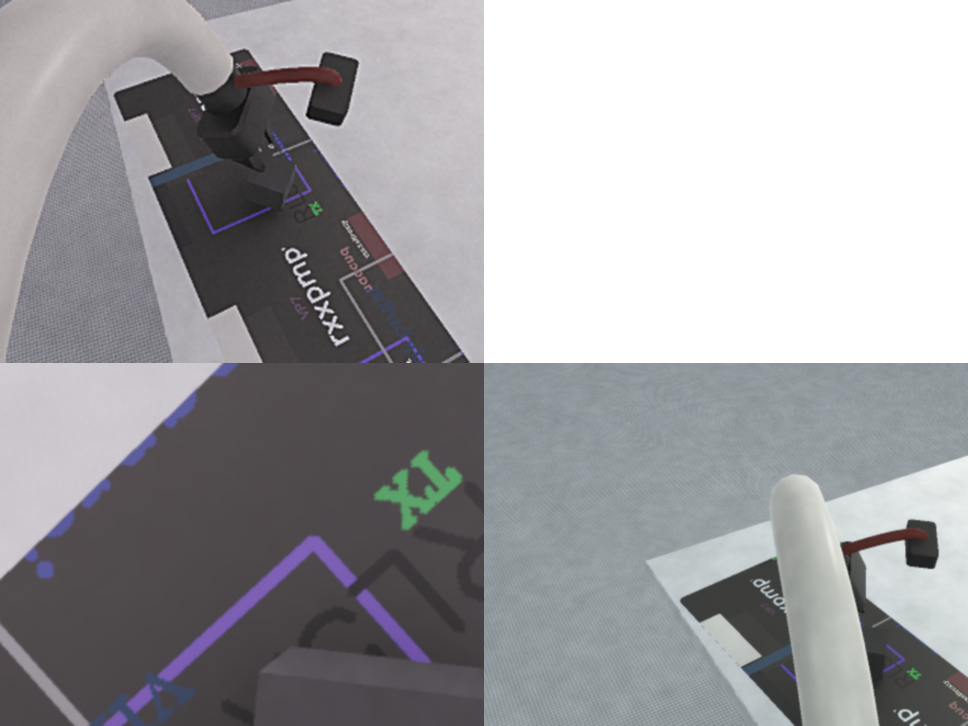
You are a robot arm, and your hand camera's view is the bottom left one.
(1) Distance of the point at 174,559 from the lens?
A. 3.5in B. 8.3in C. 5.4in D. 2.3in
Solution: B
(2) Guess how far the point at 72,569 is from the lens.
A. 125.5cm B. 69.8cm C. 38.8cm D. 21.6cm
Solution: D
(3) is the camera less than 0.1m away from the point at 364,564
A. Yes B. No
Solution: B
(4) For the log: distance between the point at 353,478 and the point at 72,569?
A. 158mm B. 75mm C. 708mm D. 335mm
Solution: B
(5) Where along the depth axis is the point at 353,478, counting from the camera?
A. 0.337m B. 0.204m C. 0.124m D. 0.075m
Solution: B
